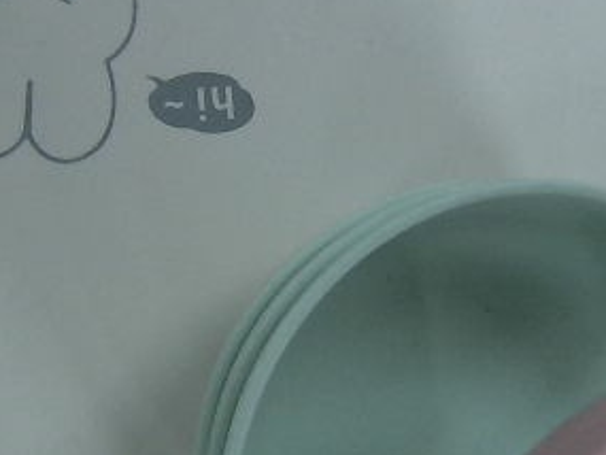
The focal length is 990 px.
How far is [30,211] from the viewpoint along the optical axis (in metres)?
0.26

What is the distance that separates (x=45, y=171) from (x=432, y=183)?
0.11 m

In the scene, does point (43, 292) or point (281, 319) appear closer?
point (281, 319)

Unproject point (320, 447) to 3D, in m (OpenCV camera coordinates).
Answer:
(0.004, 0.056, 0.253)

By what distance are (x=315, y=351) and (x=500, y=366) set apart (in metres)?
0.05

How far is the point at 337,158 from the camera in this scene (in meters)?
0.28

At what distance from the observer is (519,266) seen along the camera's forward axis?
25.6 cm

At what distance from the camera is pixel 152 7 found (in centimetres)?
26.8

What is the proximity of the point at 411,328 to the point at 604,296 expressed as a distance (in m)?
0.05

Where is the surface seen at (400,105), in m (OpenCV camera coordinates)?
(0.029, -0.036, 0.288)

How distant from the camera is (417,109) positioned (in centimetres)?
28.9

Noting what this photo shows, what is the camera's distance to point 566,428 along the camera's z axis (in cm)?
16.4

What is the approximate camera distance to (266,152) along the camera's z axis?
27.8 centimetres

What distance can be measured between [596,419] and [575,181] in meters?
0.16

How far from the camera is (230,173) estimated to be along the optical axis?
10.87 inches

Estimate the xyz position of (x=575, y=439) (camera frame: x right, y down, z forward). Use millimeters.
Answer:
(44, 34, 158)

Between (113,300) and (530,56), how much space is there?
0.14 meters

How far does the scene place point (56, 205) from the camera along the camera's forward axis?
26.5 cm

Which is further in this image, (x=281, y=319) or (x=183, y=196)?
(x=183, y=196)

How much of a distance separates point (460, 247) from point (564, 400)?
2.30 inches
